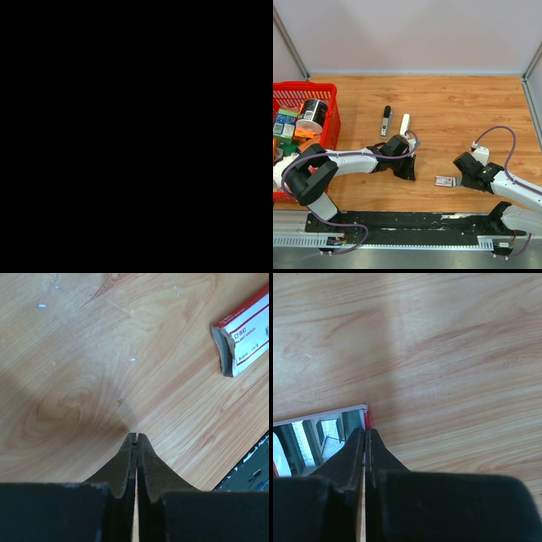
<question>How far is the surface at (541,431) from me, looking through this camera, in cm?</question>
<answer>16.8</answer>
<question>In this picture, how far from the camera is the surface at (430,346), in cm?</question>
<answer>13.9</answer>
<question>Can you tell me whether the surface at (401,458) or the surface at (279,364) is closer to the camera?</question>
<answer>surface at (279,364)</answer>
